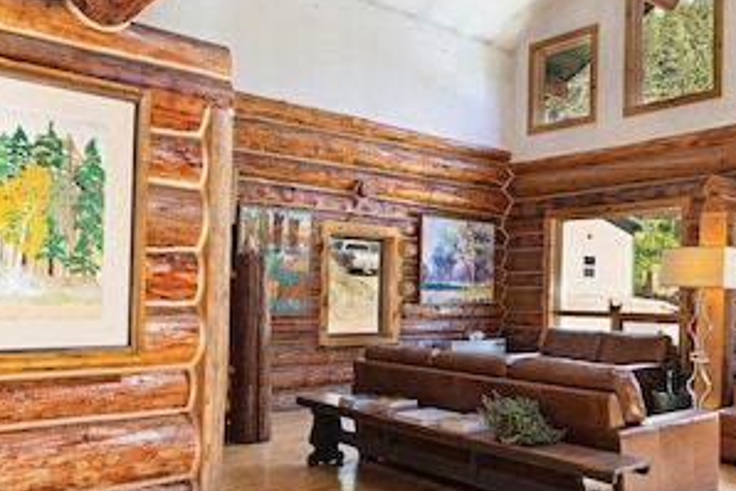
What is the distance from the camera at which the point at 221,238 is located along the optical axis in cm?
329

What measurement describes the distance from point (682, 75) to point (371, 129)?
11.9 ft

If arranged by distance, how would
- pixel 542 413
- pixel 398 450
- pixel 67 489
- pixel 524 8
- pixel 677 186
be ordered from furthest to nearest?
pixel 524 8 > pixel 677 186 > pixel 398 450 > pixel 542 413 > pixel 67 489

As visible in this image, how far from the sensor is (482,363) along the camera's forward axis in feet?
14.5

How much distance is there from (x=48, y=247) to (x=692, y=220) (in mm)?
6574

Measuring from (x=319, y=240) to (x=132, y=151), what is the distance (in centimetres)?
500

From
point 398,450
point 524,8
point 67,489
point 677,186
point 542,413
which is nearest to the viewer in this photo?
point 67,489

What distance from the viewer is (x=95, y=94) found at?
3.03 metres

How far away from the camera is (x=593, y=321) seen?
9.45m

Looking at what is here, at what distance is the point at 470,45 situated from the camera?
9401 mm

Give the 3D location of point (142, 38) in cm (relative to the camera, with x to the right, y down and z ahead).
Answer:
(-92, -86, 315)

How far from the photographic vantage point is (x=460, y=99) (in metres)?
9.26

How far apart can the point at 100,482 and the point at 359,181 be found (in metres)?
5.71

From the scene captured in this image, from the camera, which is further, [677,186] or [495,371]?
[677,186]

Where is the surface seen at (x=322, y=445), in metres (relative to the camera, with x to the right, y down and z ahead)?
(-0.32, 1.52, 5.35)

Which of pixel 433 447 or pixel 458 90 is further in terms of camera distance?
pixel 458 90

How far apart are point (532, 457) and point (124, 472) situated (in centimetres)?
194

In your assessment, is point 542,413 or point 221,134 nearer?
point 221,134

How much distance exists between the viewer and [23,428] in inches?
111

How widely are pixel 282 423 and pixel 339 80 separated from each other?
3.85 m

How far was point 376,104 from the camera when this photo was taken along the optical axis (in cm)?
850

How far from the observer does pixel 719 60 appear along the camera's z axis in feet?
23.8

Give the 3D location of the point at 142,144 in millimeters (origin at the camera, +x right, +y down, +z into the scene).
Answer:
(-917, -413, 3108)
